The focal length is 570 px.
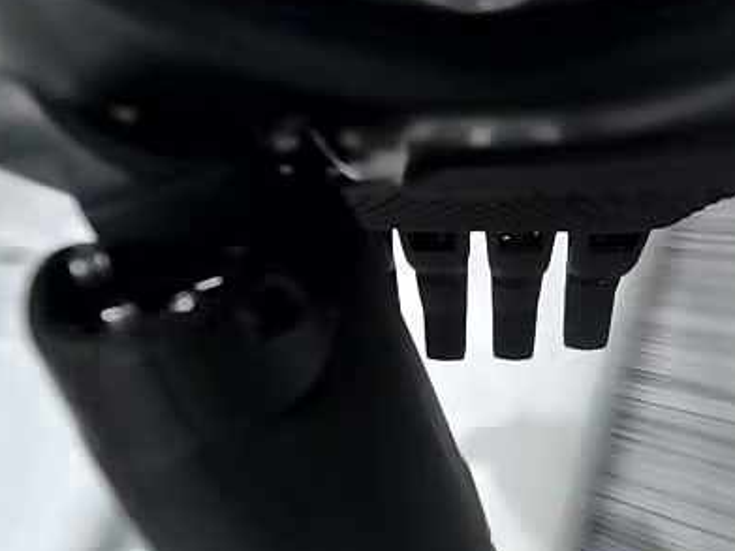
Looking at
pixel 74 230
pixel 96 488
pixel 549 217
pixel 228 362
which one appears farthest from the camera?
pixel 74 230

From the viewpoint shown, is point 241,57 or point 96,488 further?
point 96,488

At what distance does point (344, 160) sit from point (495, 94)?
18 mm

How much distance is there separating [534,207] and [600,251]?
0.171ft

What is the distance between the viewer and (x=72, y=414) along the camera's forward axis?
0.06m

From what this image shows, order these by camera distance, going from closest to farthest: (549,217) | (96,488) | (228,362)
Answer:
(228,362)
(549,217)
(96,488)

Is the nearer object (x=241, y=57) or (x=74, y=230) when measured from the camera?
(x=241, y=57)

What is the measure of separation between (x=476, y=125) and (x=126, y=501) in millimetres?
57

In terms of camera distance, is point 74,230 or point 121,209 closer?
point 121,209

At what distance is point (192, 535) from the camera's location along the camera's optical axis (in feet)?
0.21

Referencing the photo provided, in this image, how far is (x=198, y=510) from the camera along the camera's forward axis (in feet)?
0.20

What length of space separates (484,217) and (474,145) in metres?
0.02

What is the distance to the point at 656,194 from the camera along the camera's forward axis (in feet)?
0.26

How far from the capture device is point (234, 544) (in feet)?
0.21

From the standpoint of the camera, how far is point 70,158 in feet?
0.20

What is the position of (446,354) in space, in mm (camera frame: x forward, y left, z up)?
(167, -23, -23)

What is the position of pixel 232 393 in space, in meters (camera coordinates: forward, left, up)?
(0.058, 0.013, -0.012)

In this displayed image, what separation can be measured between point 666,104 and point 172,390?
0.06 m

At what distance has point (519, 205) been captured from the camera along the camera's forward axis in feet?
0.27

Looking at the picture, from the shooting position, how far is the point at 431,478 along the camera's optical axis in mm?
70

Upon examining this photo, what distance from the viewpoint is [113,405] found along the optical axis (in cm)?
6.0

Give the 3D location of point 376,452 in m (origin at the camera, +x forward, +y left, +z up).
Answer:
(0.065, -0.001, -0.021)

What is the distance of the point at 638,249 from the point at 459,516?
0.262 feet
